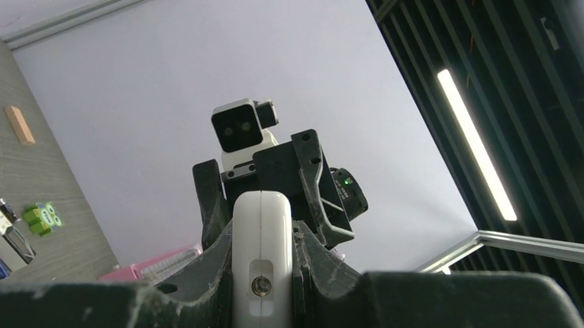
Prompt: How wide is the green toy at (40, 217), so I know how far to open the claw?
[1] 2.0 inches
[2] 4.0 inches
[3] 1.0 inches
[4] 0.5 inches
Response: 1

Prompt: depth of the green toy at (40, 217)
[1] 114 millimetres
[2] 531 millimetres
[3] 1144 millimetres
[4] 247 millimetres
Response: 2

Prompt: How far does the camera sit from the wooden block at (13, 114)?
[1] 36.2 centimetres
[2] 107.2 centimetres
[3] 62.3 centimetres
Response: 3

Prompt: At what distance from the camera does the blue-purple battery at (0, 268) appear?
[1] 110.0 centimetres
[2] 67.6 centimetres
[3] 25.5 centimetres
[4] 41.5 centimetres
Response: 4

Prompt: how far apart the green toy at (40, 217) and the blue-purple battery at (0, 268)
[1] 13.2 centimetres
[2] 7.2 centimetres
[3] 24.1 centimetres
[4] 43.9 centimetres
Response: 1

